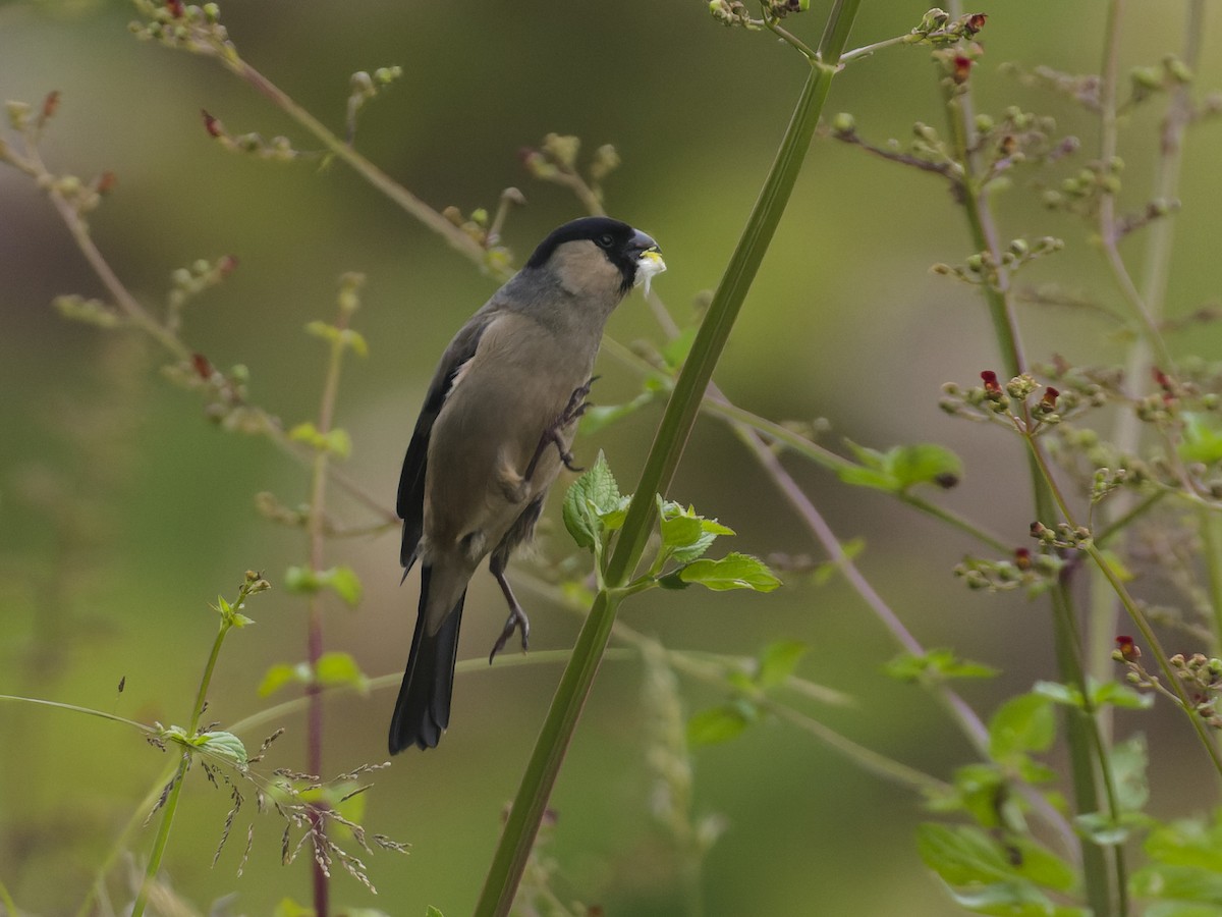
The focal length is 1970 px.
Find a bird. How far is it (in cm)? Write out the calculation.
Position in the image: (500, 440)
Edge pixels: (390, 748), (588, 216)
Size in the image = √((588 - 390)² + (748 - 216)²) = 568 px
True size ≈ 17.5 cm
Depth = focal length · true size / size in the image = 1970 · 17.5 / 568 = 60.7 cm
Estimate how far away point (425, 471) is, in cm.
62.1
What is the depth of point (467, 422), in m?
0.608
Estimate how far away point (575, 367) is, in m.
0.616
